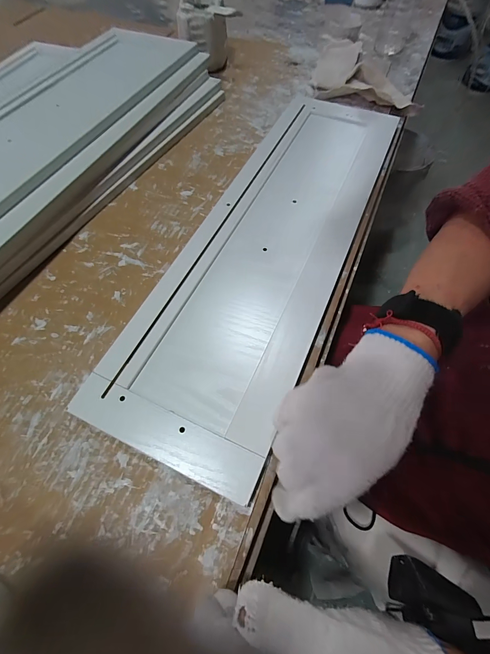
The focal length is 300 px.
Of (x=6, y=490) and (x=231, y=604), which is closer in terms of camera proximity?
(x=231, y=604)

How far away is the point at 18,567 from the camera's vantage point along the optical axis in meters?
0.220

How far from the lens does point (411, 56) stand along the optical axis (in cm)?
60.8

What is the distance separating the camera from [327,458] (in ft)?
0.625

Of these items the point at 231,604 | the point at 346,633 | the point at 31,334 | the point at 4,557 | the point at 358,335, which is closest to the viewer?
the point at 346,633

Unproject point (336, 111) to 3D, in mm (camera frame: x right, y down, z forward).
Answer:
(152, -355, 489)

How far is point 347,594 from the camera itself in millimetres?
471

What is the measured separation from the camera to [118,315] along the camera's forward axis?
0.324m

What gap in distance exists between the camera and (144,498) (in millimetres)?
242

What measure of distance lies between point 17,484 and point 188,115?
1.778 ft

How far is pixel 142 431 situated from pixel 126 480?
0.041 metres

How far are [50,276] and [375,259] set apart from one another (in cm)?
136.8

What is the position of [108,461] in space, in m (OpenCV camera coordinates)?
(-0.118, 0.116, 0.256)

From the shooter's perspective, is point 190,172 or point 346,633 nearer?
point 346,633

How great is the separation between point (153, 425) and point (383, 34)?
2.743 ft

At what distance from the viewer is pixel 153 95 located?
455 millimetres

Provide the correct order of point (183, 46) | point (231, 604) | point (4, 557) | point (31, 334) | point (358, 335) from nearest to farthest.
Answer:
point (231, 604) → point (4, 557) → point (31, 334) → point (358, 335) → point (183, 46)

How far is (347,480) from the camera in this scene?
18.5cm

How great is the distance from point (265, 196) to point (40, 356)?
0.322 meters

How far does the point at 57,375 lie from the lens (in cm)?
29.3

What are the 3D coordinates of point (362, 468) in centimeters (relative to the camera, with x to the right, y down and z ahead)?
(7.3, 8.7, 18.3)

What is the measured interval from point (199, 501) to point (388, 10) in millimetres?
889

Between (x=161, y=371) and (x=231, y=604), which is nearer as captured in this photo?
(x=231, y=604)
